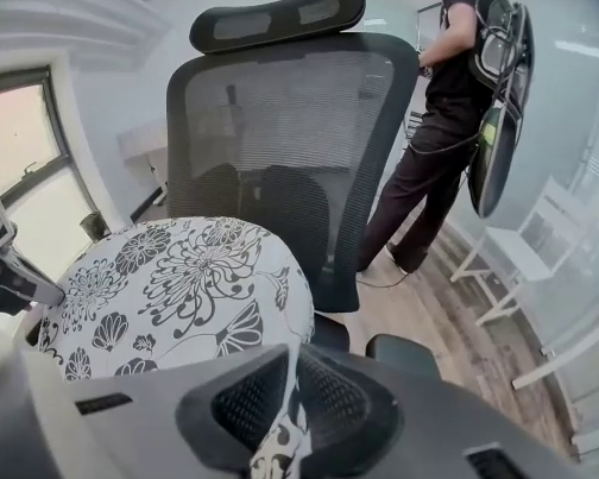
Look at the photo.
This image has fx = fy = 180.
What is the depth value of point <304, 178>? roughly 11.5 inches
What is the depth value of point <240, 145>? roughly 11.9 inches
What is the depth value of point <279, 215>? roughly 12.7 inches
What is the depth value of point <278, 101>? roughly 10.6 inches
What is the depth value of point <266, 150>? roughly 11.6 inches
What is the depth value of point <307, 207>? roughly 12.0 inches
